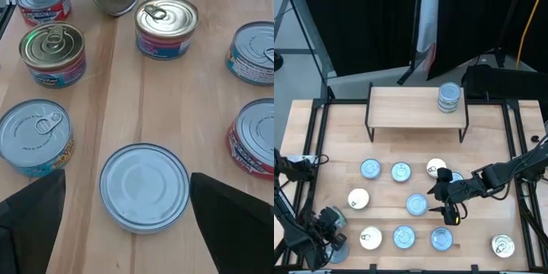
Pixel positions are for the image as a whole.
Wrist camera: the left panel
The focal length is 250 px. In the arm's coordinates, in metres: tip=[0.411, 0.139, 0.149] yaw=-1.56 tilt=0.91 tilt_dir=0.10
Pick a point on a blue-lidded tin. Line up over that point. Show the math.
Blue-lidded tin: at (144, 187)
Spot straight below the gripper: (137, 234)
Gap right in the picture ≈ 0.009 m
Gap up in the picture ≈ 0.041 m
Picture right, in the arm's axes = (cos(yaw), sin(yaw)) = (cos(-1.56), sin(-1.56)) = (0.011, -1.000)
Picture up, in the arm's axes = (-sin(yaw), cos(yaw)) = (1.000, 0.011)
Move = gap right * picture right + gap up * picture up = 0.009 * (0.011, -1.000) + 0.041 * (1.000, 0.011) = (0.041, -0.009) m
Target = tip + move = (0.411, 0.139) + (0.041, -0.009) = (0.452, 0.130) m
Length of the move = sqrt(0.041^2 + (-0.009)^2) = 0.042 m
Lined up to begin with (within 0.02 m)? 0.042 >= 0.02, so no
